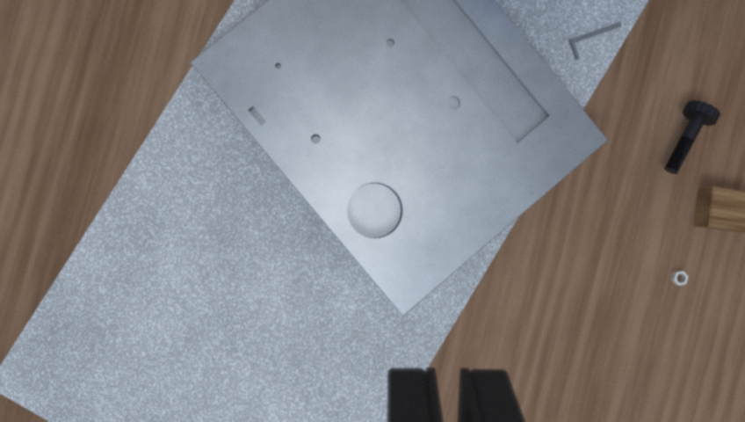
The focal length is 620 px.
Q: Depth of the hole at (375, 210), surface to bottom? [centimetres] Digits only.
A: 1.4
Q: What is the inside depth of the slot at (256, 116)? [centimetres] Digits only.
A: 0.6
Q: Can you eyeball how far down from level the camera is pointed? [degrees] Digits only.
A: 86
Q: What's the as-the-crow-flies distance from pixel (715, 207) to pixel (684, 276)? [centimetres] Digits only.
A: 5.4
